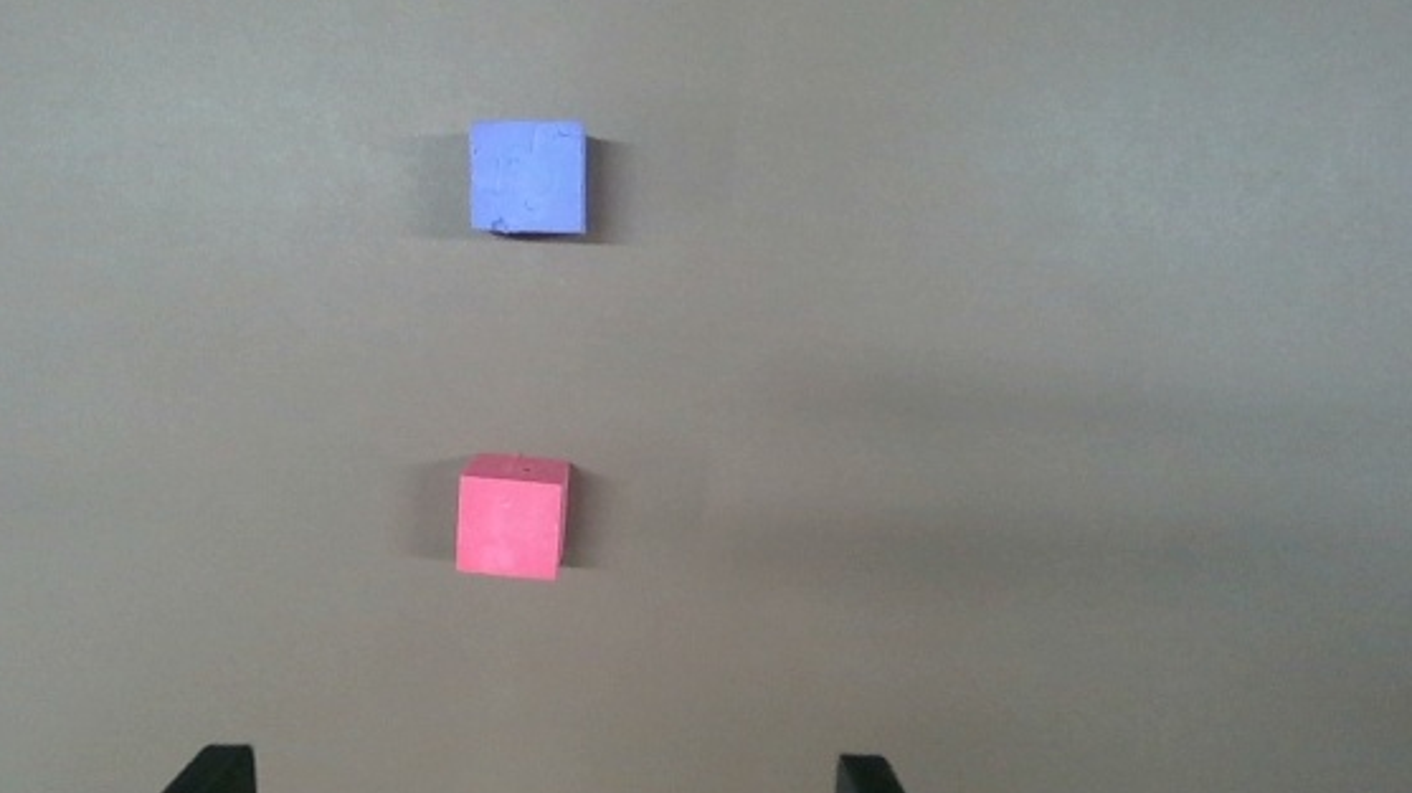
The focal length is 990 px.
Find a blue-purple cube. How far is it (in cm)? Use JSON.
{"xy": [526, 160], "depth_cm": 53.7}
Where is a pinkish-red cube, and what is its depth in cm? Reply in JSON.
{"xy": [513, 497], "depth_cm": 57.4}
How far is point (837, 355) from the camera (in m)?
0.612
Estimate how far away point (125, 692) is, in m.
0.670
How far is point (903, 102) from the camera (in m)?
0.582
